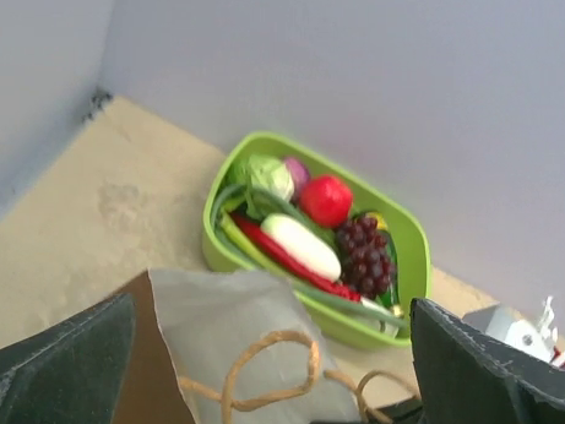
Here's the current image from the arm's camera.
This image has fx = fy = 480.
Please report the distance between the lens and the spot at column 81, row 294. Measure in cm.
56.0 centimetres.
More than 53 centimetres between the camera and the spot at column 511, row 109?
Yes.
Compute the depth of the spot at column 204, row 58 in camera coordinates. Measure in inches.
28.4 inches.
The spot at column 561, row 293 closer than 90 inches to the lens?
Yes.
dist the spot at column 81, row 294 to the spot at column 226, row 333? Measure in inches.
10.7 inches.
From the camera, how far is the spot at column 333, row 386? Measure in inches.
13.1 inches.
